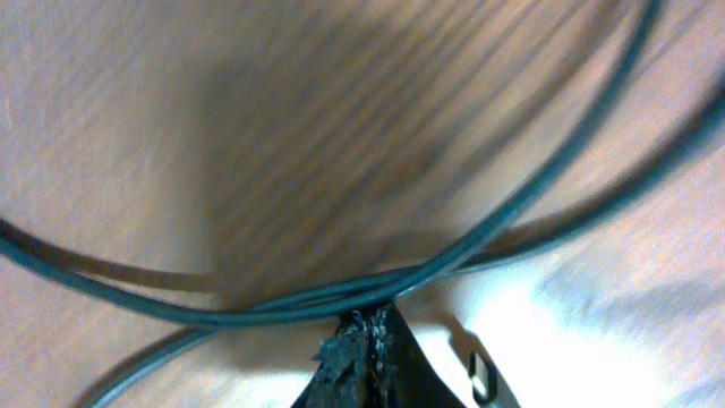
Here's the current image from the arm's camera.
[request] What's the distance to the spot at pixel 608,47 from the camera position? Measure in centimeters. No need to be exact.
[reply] 9
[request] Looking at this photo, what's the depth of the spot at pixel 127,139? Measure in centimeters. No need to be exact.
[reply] 10
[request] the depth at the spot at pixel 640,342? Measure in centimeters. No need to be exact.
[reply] 10
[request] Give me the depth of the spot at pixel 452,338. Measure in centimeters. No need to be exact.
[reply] 10
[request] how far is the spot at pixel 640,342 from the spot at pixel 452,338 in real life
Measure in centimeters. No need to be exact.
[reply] 5
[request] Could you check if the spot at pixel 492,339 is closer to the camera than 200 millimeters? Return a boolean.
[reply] true
